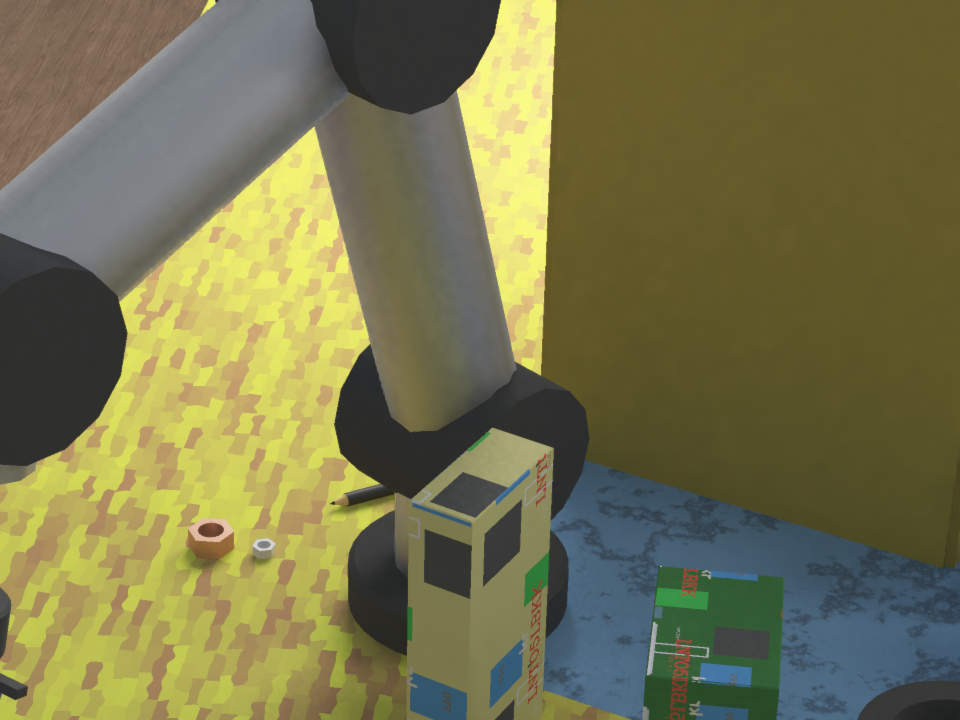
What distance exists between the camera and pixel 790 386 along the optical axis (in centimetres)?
170.0

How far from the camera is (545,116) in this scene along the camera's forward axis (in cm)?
227.5

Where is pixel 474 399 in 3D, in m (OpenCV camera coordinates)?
(-0.003, 0.023, 1.534)

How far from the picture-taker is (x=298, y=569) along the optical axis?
168.9cm

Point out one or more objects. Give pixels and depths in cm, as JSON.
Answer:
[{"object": "nut", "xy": [211, 538], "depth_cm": 169.3}]

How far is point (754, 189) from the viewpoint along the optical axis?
1.65 meters

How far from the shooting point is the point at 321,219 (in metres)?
2.10

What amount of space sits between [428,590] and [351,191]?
0.720ft

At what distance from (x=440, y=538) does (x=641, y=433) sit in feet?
1.25

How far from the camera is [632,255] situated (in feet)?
5.62

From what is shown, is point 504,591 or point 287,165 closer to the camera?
point 504,591

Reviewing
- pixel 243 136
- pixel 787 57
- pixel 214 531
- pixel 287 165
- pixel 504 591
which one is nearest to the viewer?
pixel 243 136

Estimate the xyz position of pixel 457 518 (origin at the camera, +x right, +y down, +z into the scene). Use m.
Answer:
(-0.012, 0.083, 1.404)

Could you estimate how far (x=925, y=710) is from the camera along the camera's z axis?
59.54 inches

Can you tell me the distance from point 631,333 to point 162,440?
33.2cm

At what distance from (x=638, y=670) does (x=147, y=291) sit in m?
0.57

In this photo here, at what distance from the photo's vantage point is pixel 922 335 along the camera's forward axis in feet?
5.37

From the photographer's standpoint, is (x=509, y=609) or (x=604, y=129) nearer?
(x=509, y=609)
